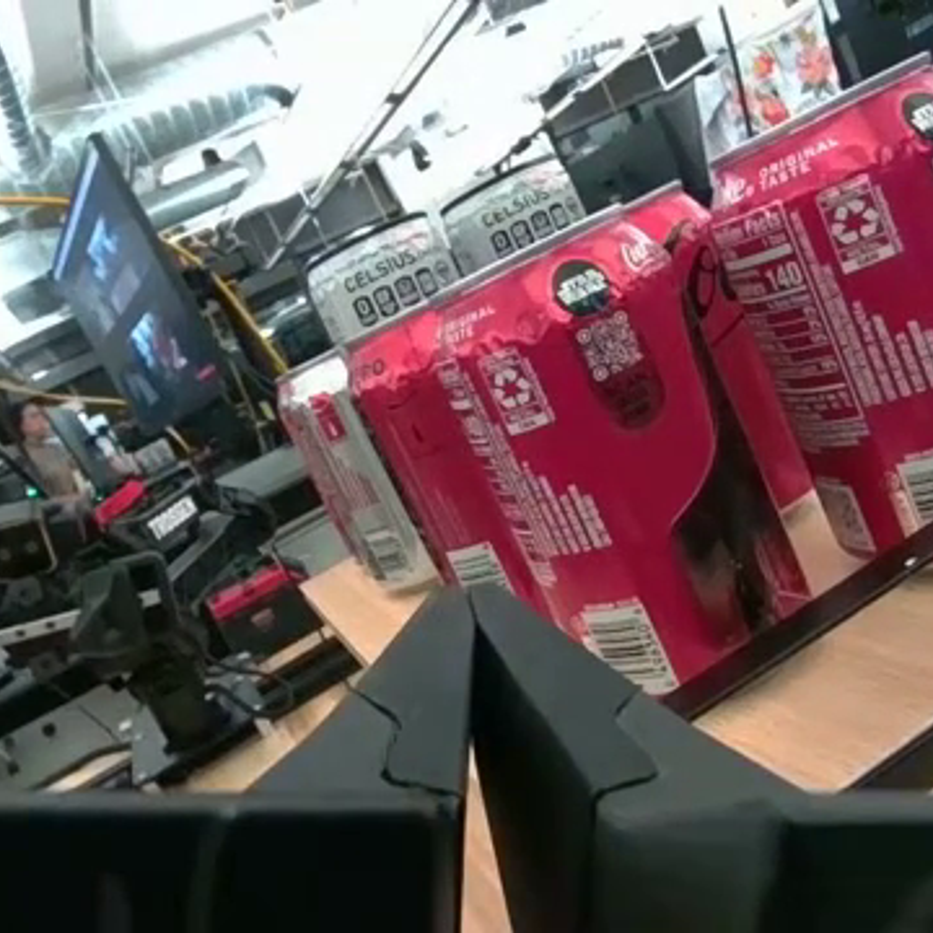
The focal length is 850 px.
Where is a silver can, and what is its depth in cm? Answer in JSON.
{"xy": [519, 206], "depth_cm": 34.6}
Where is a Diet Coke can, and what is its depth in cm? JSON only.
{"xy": [599, 426], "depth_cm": 19.7}
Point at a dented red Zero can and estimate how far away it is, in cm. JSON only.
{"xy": [872, 234], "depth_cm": 20.0}
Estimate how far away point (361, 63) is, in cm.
483.1
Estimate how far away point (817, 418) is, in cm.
22.9
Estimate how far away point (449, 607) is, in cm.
9.7
